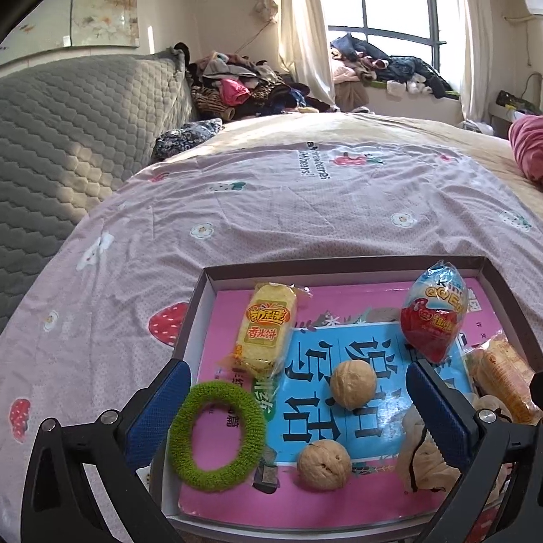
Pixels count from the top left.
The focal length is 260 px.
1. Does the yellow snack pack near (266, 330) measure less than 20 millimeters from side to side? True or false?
false
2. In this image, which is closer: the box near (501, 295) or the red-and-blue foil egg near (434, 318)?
the red-and-blue foil egg
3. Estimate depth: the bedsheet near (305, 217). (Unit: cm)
34 centimeters
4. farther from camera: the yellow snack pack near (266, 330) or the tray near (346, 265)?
the tray
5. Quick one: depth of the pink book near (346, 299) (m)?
0.24 meters
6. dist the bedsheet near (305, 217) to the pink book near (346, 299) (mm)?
144 millimeters
